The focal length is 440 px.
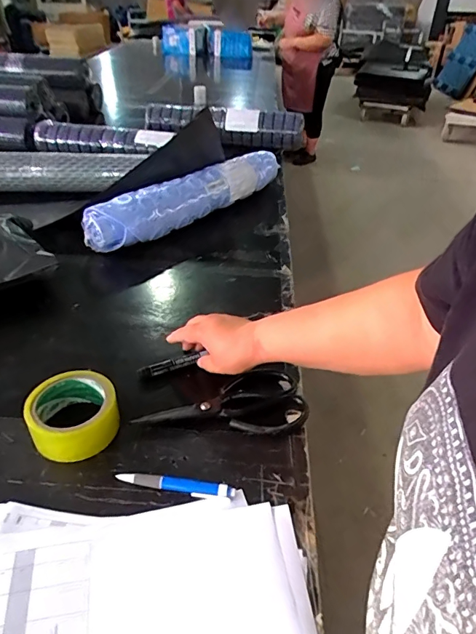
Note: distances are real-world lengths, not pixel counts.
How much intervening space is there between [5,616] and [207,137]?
984 millimetres

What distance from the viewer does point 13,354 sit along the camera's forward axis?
60.3cm

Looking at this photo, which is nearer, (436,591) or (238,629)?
(436,591)

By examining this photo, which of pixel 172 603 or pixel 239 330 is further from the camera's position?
pixel 239 330

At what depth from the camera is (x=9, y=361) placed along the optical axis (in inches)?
23.19

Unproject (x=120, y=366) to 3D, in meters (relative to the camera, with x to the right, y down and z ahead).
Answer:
(-0.165, 0.069, 0.624)

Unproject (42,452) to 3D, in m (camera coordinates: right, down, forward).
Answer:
(-0.213, 0.148, 0.485)

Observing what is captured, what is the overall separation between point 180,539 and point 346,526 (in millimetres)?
1018

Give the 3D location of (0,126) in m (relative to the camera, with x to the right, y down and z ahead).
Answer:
(-0.690, -0.555, 1.290)

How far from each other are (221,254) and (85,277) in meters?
0.257

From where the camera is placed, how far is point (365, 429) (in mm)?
1495

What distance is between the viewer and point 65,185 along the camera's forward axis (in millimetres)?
1038

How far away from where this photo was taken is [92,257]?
829 mm

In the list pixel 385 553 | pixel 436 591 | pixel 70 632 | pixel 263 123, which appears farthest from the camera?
pixel 263 123

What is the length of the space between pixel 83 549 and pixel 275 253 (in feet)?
2.019

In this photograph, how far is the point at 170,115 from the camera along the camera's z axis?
1.410 meters

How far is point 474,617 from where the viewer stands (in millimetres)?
171

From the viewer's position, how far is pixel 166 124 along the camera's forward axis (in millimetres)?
1395

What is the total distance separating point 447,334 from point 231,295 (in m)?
0.500

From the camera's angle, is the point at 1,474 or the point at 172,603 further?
the point at 1,474

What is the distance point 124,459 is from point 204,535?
129 millimetres

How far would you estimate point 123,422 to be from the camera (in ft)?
1.771

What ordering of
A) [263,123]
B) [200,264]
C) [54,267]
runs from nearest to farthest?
[54,267] → [200,264] → [263,123]
